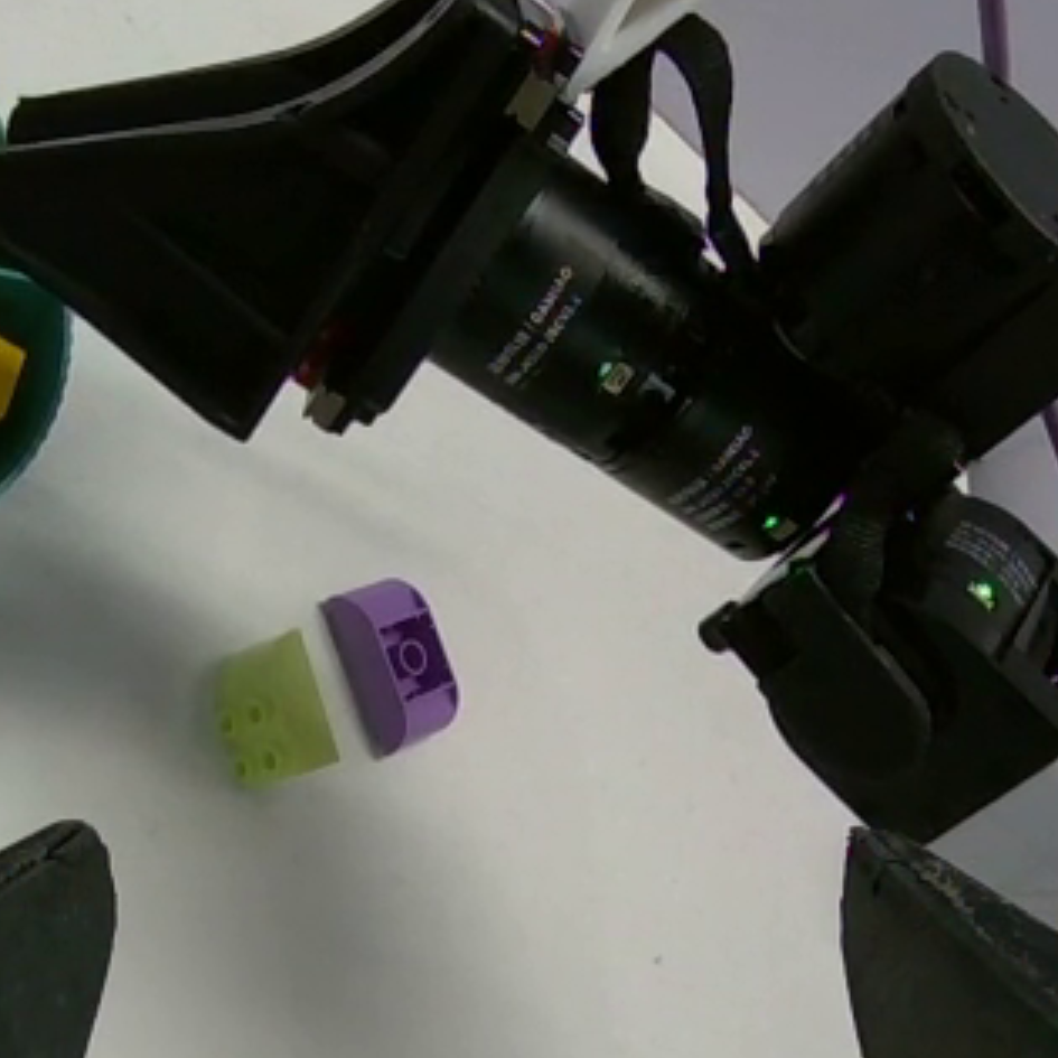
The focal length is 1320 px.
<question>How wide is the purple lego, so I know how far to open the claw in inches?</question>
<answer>1.6</answer>
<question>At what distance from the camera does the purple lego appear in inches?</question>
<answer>19.4</answer>
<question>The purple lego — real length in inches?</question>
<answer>2.4</answer>
